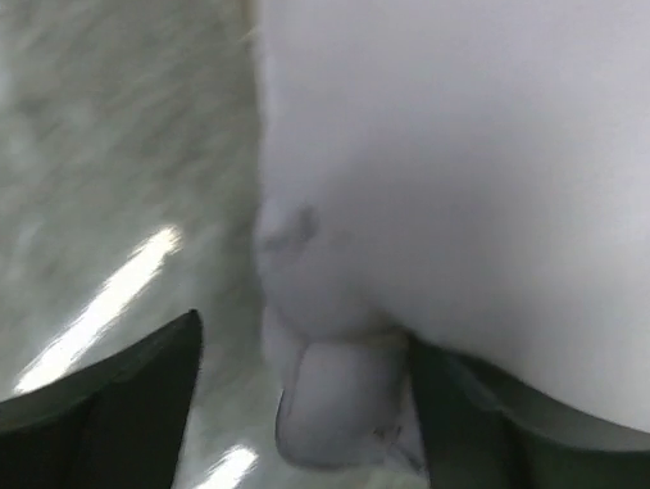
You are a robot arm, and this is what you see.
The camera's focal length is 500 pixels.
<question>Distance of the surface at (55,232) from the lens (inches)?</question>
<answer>8.5in</answer>
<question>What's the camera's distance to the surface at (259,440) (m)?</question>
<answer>0.234m</answer>
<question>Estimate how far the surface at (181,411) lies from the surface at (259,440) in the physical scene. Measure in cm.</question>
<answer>11.7cm</answer>
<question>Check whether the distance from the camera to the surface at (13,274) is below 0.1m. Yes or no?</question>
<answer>No</answer>
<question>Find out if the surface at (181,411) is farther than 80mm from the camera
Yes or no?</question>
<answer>Yes</answer>
